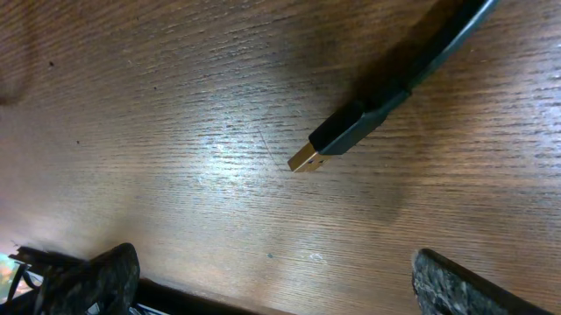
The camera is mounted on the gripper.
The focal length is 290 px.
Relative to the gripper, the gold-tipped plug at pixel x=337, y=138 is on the right.
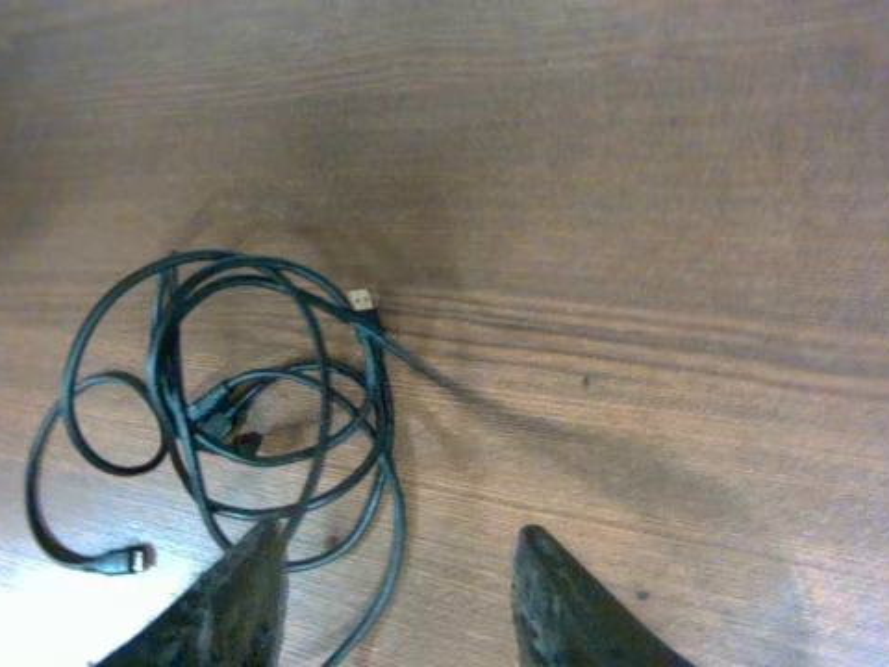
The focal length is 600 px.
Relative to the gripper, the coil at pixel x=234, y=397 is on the left.
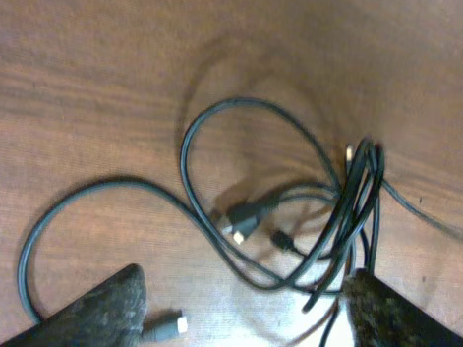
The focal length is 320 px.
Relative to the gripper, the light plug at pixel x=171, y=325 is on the left.
